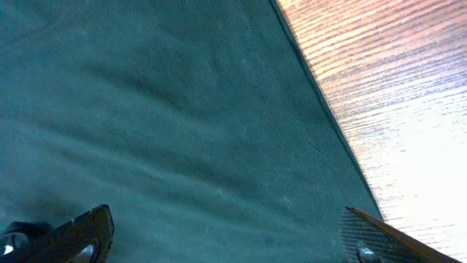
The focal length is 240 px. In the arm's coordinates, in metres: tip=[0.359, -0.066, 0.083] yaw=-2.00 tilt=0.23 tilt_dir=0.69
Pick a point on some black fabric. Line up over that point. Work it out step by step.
Black fabric: at (168, 123)
Spot straight below the gripper: (257, 137)
Gap right in the picture: about -0.075 m
Gap up in the picture: about 0.005 m
Picture right, in the arm's axes = (cos(yaw), sin(yaw)) = (cos(-2.00), sin(-2.00)) = (-0.416, -0.909)
Picture up, in the arm's axes = (-sin(yaw), cos(yaw)) = (0.909, -0.416)
Move = gap right * picture right + gap up * picture up = -0.075 * (-0.416, -0.909) + 0.005 * (0.909, -0.416) = (0.036, 0.066) m
Goal = tip + move = (0.359, -0.066) + (0.036, 0.066) = (0.395, 0.000) m
Distance to move = sqrt(0.036^2 + 0.066^2) = 0.075 m
Lined up to begin with (within 0.02 m)? 0.075 >= 0.02, so no
